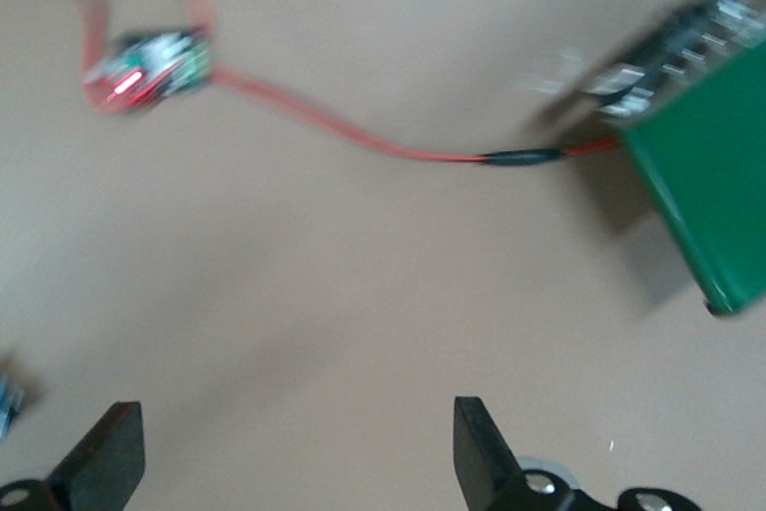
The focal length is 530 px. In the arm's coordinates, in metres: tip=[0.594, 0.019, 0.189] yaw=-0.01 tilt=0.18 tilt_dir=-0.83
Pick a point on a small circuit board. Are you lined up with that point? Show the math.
Small circuit board: pixel (154, 71)
Going straight down, the gripper lands at: (284, 241)
Error right in the picture ≈ -0.073 m
Error up in the picture ≈ 0.112 m
Picture right, in the arm's axes = (cos(yaw), sin(yaw)) = (cos(-0.01), sin(-0.01)) = (1.000, -0.010)
Picture up, in the arm's axes = (-sin(yaw), cos(yaw)) = (0.010, 1.000)
Move = error right × picture right + error up × picture up = -0.073 × (1.000, -0.010) + 0.112 × (0.010, 1.000) = (-0.072, 0.113) m
Target = tip + move = (0.594, 0.019) + (-0.072, 0.113) = (0.522, 0.132) m
Distance to move = √((-0.072)² + 0.113²) = 0.134 m
Lined up (within 0.02 m)? 0.134 ≥ 0.02, so no
